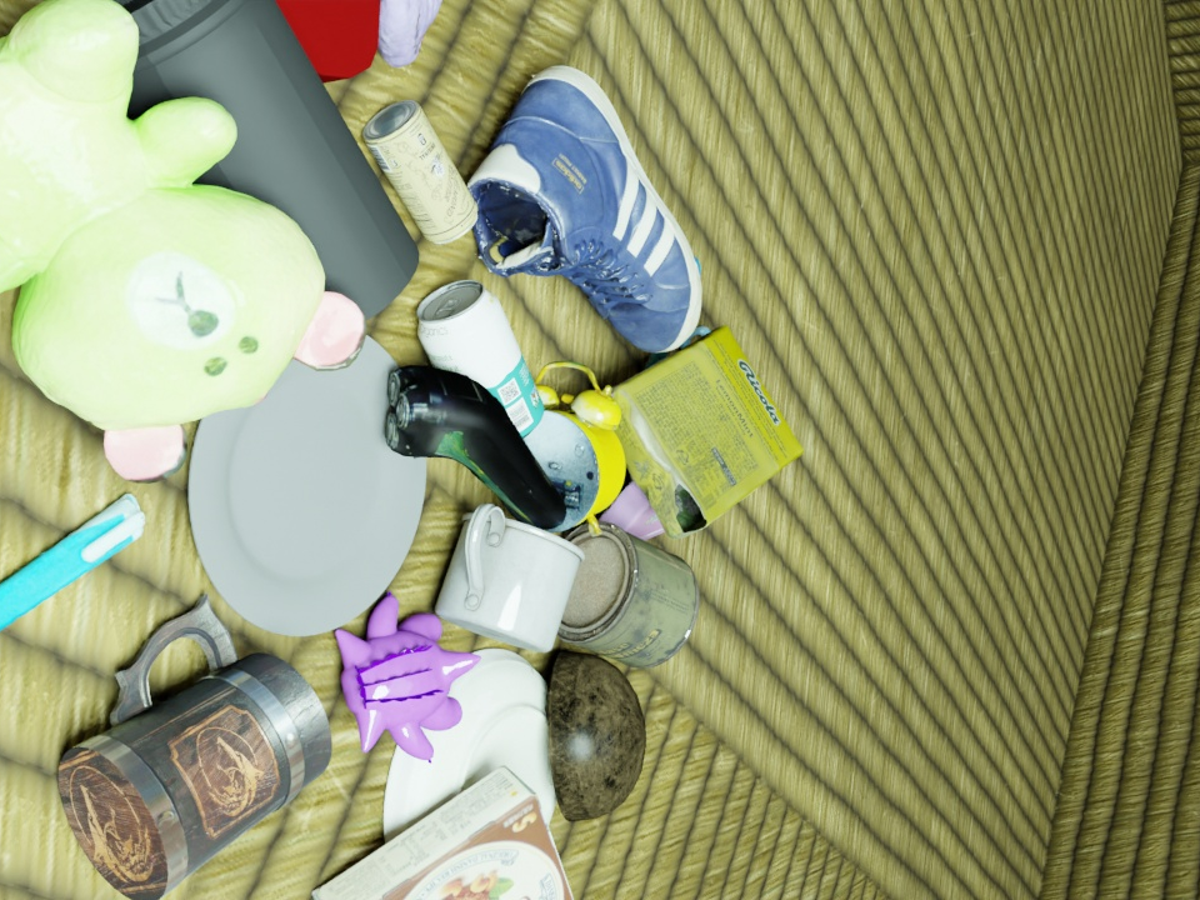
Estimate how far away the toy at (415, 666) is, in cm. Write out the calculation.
Edge pixels: (425, 612), (425, 761)
Actual size ~ 9.0 cm
Apparent size = 761 - 612 = 149 px
Focal length ~ 1150 px
Depth = focal length * actual size / apparent size = 1150 * 9.0 / 149 = 69.5 cm
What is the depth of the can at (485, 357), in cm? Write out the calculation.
Edge pixels: (448, 283), (524, 437)
Actual size ~ 10.9 cm
Apparent size = sqrt((524 - 448)**2 + (437 - 283)**2) = 172 px
Depth = focal length * actual size / apparent size = 1150 * 10.9 / 172 = 72.9 cm
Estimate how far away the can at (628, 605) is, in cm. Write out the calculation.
Edge pixels: (628, 534), (628, 666)
Actual size ~ 9.6 cm
Apparent size = 666 - 534 = 132 px
Depth = focal length * actual size / apparent size = 1150 * 9.6 / 132 = 83.6 cm
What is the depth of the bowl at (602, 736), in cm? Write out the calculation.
Edge pixels: (585, 654), (598, 817)
Actual size ~ 11.9 cm
Apparent size = sqrt((598 - 585)**2 + (817 - 654)**2) = 164 px
Depth = focal length * actual size / apparent size = 1150 * 11.9 / 164 = 83.4 cm
